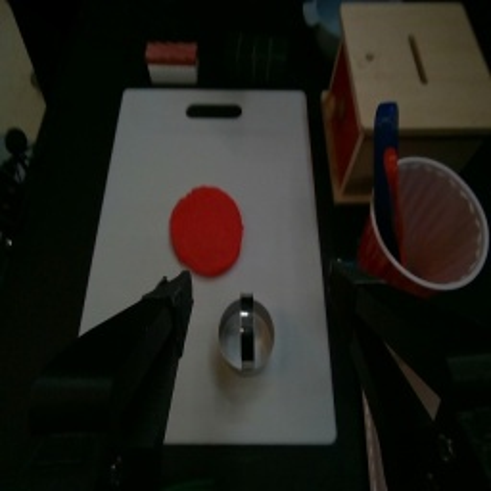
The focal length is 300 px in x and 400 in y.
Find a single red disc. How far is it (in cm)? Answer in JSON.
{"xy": [208, 227], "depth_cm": 35.8}
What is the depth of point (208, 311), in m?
0.332
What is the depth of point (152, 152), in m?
0.403
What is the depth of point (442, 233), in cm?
29.3
